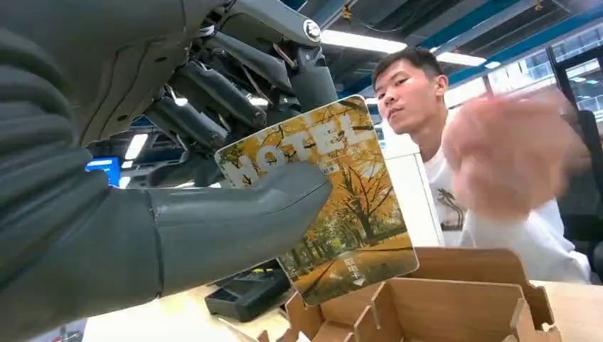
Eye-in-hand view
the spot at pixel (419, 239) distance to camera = 0.508 m
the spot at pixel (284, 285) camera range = 0.584 m
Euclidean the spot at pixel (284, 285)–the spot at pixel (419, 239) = 0.265 m
